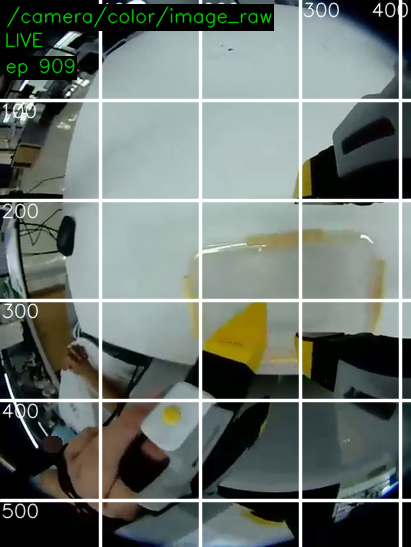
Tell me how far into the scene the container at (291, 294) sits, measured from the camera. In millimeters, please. ~202 millimetres
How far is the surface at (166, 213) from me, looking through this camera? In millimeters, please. ~240 millimetres
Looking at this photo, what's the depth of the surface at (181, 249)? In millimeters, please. ~242 millimetres
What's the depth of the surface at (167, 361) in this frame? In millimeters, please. ~303 millimetres
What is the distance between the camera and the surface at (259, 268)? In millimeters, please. ~211 millimetres
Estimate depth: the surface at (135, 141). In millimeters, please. ~240 millimetres
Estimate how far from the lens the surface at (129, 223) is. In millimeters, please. ~267 millimetres
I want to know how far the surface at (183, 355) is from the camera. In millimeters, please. ~274 millimetres
